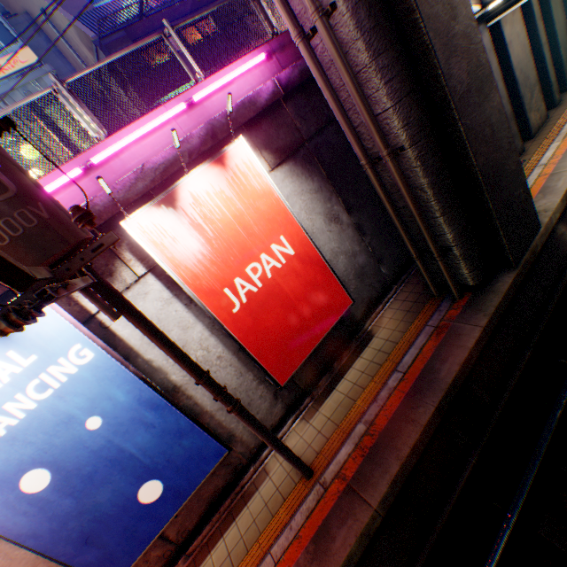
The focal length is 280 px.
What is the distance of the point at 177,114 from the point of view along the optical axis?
18.7 ft

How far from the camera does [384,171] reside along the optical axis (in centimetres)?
611

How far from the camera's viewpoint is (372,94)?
514 centimetres

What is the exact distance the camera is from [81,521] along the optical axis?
4453 millimetres

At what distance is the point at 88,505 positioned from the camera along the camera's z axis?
4484 mm

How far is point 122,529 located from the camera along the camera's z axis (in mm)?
4738

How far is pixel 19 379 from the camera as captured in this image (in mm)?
4004

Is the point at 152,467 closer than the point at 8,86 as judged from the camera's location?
Yes

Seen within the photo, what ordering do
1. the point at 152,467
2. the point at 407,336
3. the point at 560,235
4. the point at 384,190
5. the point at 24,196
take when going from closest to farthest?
the point at 24,196
the point at 152,467
the point at 384,190
the point at 407,336
the point at 560,235

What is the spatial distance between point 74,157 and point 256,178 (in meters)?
3.44

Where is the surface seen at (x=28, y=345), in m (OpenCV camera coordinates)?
(-3.62, 0.89, 4.03)

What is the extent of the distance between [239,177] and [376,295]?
200 inches

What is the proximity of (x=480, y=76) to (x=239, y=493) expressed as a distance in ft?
32.4

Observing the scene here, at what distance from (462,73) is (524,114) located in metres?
7.56

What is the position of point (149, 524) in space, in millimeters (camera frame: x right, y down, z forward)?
(-2338, 4205, 4938)

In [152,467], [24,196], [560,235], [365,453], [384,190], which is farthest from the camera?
[560,235]

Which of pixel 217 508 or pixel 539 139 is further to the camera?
pixel 539 139

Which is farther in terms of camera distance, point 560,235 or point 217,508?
point 560,235

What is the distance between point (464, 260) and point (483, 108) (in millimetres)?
3011

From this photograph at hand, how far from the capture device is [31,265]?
8.23 feet

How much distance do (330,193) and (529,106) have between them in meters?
9.11

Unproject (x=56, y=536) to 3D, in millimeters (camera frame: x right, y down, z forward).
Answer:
(-3450, 3841, 4305)

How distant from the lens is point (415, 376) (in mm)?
5918
